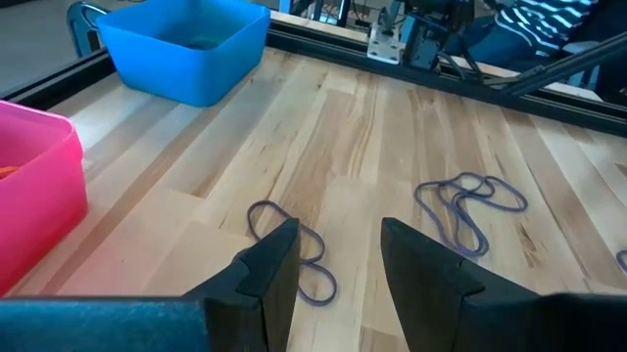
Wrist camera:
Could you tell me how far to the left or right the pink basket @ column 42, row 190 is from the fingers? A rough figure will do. 16 cm left.
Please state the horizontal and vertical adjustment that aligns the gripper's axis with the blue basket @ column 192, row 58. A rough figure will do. 13 cm left, then 6 cm up.
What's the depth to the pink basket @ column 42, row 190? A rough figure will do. About 18 cm.
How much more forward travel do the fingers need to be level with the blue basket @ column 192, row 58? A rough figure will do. About 22 cm.
